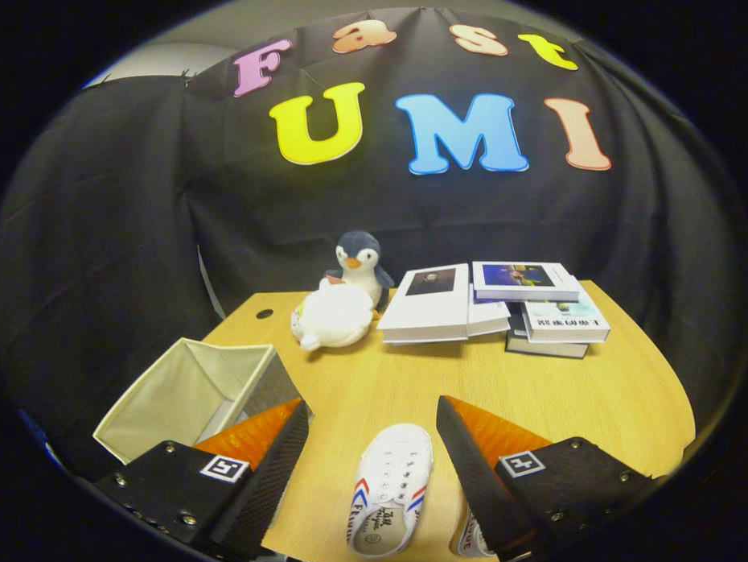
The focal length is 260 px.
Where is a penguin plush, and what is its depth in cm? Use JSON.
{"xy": [358, 250], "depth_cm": 57.8}
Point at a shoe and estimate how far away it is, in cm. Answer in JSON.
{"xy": [393, 472], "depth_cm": 22.3}
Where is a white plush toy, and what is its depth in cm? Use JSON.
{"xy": [333, 316], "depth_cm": 51.5}
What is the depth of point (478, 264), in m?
0.632
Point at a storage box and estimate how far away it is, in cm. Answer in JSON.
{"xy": [207, 385], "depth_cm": 37.7}
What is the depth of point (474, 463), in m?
0.077
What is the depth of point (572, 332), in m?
0.366
